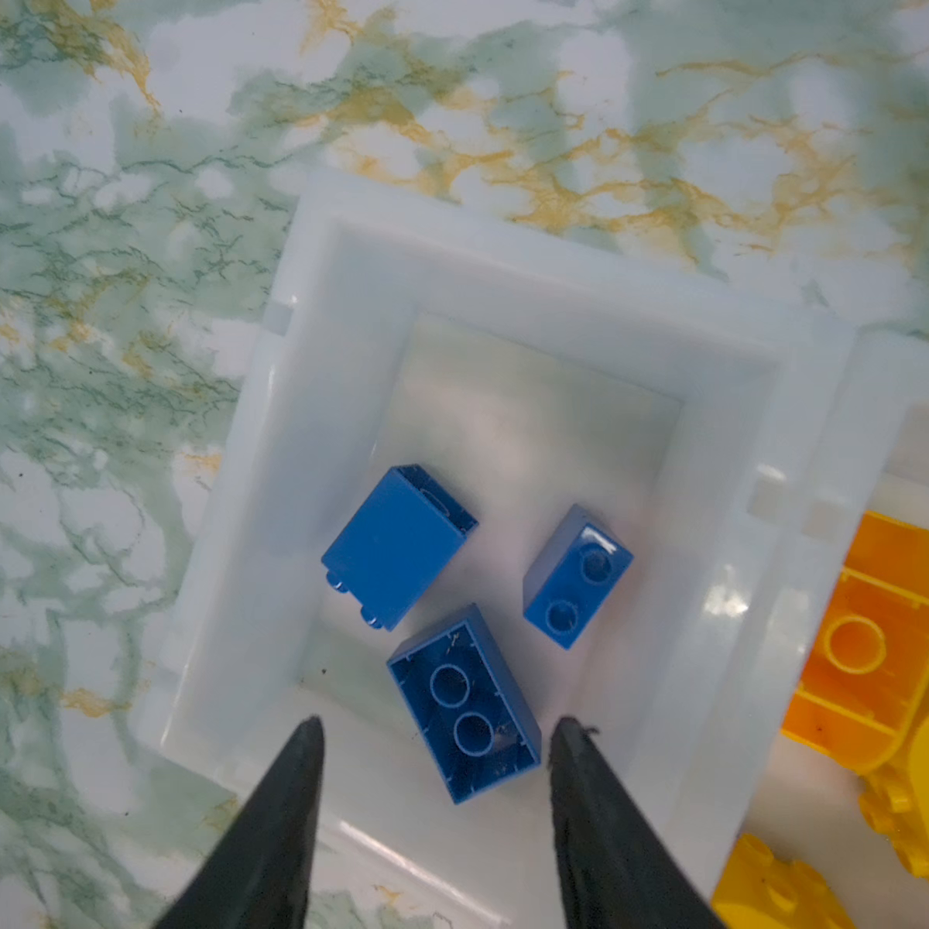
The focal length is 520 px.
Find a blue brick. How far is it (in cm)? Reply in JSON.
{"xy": [400, 539], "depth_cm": 16.4}
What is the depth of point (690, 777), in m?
0.104
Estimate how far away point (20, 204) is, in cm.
23.9
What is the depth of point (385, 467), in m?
0.198
